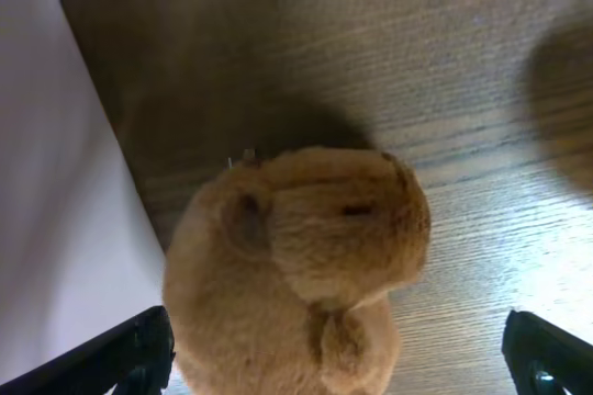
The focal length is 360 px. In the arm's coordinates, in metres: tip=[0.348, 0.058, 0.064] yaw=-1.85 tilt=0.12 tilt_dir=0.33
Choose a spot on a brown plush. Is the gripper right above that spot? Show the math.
Brown plush: at (300, 240)
Going straight down, the gripper lands at: (343, 310)
Offset right in the image ≈ -0.012 m
Offset up in the image ≈ 0.020 m
Image right, in the arm's axes = (cos(yaw), sin(yaw)) = (cos(-1.85), sin(-1.85)) = (-0.276, -0.961)
Image up, in the arm's axes = (-sin(yaw), cos(yaw)) = (0.961, -0.276)
Move = offset right * image right + offset up * image up = -0.012 * (-0.276, -0.961) + 0.020 * (0.961, -0.276) = (0.023, 0.006) m
Goal = tip + move = (0.348, 0.058) + (0.023, 0.006) = (0.371, 0.064) m
Length of the move = sqrt(0.023^2 + 0.006^2) = 0.024 m
Lined up (within 0.02 m)? 0.024 >= 0.02, so no
